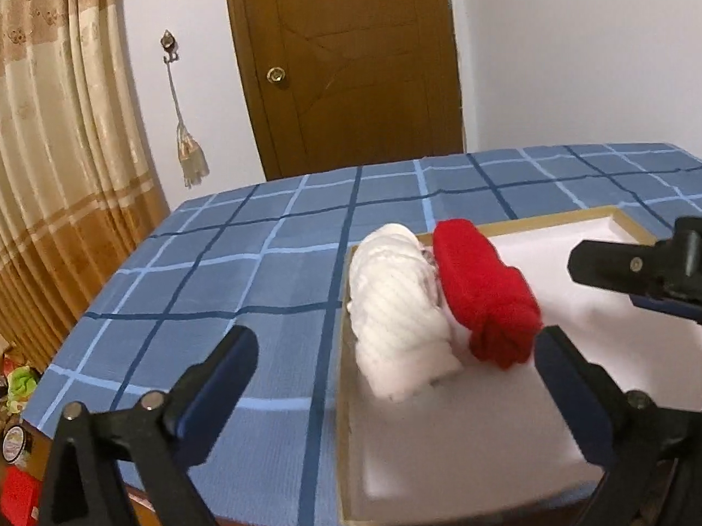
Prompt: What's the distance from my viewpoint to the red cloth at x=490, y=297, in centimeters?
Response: About 20.1 cm.

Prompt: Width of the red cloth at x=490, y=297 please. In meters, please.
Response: About 0.054 m.

